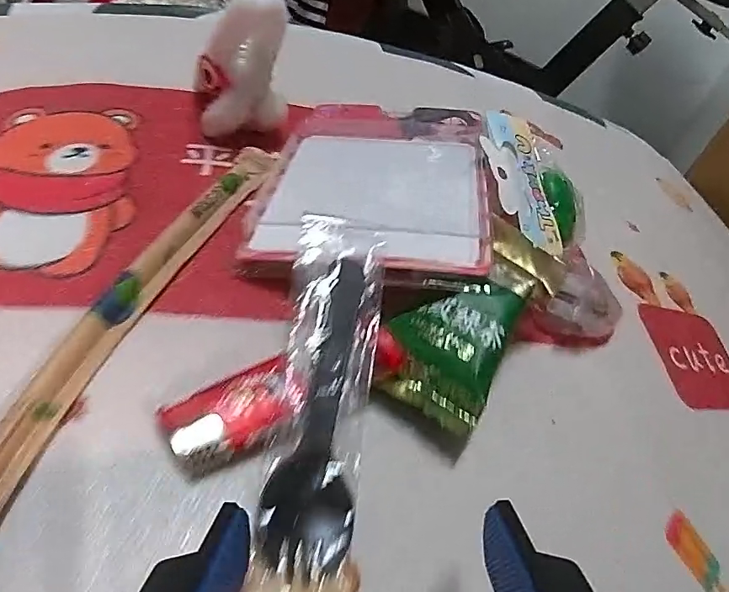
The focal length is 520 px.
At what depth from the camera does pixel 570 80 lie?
0.897 metres

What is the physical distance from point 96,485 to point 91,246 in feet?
0.332

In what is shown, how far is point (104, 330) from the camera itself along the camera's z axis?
0.543ft

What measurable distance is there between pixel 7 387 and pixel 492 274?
0.180 metres

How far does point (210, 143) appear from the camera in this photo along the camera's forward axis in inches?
10.23

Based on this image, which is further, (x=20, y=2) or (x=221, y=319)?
(x=20, y=2)

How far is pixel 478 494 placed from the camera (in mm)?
171

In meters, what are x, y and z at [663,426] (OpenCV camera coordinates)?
(0.154, 0.062, 0.228)

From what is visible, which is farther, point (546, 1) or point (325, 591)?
point (546, 1)

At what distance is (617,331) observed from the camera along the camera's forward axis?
0.870 feet

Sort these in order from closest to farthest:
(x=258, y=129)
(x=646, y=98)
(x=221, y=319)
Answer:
(x=221, y=319) < (x=258, y=129) < (x=646, y=98)

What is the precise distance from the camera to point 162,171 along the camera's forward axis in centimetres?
23.4

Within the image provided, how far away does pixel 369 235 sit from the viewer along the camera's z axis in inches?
7.43

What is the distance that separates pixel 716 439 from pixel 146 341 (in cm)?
29.3

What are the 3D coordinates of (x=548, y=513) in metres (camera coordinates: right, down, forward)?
(0.070, 0.080, 0.174)

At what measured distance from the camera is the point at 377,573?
14.1 cm

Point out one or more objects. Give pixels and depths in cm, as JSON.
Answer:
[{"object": "green packet", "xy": [452, 349], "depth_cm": 18.2}, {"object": "red wrapper", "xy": [233, 412], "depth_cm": 15.1}, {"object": "pink-edged card pack", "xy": [385, 206], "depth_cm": 21.0}, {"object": "paper chopstick sleeve", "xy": [65, 399], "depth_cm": 14.4}]

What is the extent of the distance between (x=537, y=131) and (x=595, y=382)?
271mm
